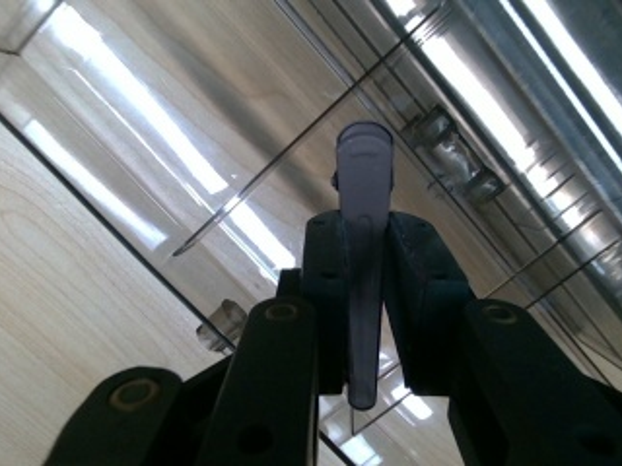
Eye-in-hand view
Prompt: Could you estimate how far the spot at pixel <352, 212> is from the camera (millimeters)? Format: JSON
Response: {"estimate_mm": 94}

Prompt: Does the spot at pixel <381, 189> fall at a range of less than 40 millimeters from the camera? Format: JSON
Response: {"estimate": false}

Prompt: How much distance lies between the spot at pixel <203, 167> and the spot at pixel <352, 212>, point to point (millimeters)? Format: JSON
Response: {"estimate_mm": 117}

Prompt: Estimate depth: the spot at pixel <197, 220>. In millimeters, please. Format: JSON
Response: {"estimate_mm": 197}

